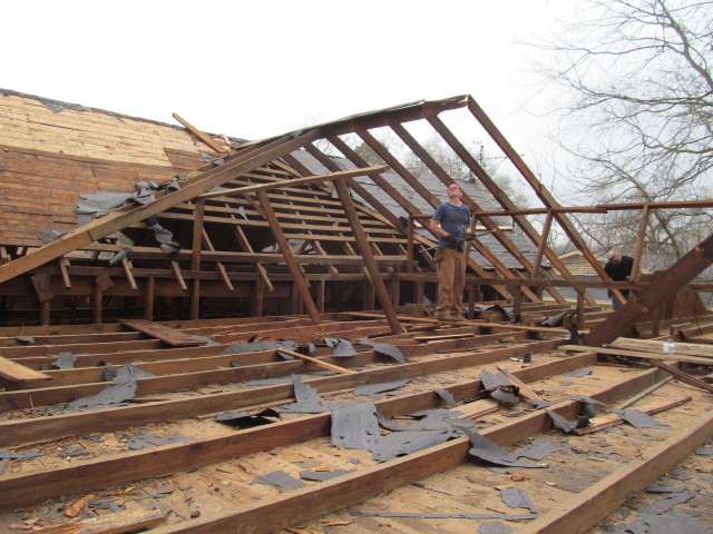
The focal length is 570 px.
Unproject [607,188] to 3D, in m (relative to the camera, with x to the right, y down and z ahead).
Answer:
(7.26, -2.27, 16.38)

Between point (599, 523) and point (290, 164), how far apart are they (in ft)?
32.2

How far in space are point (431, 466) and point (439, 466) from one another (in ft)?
0.24

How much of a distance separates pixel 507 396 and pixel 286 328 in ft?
10.4

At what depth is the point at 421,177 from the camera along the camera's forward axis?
15.5m

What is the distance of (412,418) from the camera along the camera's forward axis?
12.9 ft

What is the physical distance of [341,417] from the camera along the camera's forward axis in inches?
142

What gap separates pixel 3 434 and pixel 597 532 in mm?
2985

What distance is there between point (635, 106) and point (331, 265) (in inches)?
436

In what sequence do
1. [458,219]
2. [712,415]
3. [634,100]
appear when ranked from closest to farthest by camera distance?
1. [712,415]
2. [458,219]
3. [634,100]

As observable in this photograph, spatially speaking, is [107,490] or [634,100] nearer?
[107,490]

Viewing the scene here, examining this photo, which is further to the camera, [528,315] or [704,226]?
[704,226]

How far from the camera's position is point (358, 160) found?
31.9 feet

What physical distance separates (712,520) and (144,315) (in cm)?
764

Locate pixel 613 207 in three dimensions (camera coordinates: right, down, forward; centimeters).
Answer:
(346, -80, 763)

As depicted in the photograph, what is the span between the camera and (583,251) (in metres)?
9.08

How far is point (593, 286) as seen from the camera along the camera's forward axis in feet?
25.1

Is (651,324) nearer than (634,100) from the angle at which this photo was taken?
Yes

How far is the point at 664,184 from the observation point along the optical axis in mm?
16016

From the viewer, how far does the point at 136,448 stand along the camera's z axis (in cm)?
309

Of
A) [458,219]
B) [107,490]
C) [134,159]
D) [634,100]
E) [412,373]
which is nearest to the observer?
[107,490]

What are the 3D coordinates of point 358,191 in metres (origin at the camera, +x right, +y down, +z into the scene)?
(0.03, -1.47, 11.10)

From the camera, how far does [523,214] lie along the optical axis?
8.95 meters
